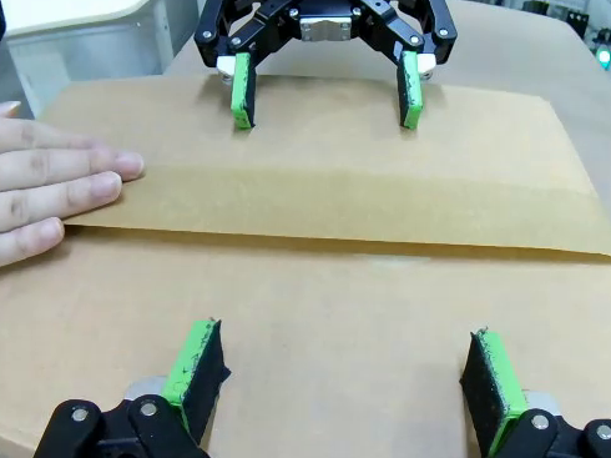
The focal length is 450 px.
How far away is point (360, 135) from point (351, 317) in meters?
0.113

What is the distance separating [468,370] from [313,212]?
0.319 ft

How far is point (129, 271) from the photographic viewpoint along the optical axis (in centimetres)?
18.3

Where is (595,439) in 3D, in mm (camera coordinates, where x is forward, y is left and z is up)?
(78, -64, -47)

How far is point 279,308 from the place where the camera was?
170mm

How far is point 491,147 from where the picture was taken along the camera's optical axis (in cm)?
23.3

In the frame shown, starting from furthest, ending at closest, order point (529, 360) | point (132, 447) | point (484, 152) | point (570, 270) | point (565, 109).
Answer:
point (565, 109) → point (484, 152) → point (570, 270) → point (529, 360) → point (132, 447)

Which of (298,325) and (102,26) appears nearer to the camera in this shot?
(298,325)

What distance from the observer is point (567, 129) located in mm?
423

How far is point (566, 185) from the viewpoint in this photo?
0.211m

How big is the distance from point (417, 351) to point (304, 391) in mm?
43

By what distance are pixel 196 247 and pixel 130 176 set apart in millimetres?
61

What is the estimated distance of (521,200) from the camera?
204mm

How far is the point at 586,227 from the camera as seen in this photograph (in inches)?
7.45

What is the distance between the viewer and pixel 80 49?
921 mm

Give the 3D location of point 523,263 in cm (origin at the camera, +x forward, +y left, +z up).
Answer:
(18.0, -9.4, -1.5)

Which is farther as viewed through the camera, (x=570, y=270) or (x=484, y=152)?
(x=484, y=152)

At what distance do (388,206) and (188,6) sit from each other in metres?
1.553

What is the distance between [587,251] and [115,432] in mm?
198

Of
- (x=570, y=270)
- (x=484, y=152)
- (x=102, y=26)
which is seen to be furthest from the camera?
(x=102, y=26)

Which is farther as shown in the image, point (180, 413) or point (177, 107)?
point (177, 107)

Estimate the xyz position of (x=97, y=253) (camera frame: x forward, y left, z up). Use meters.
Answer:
(0.190, 0.094, -0.011)

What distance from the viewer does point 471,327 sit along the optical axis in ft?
0.527
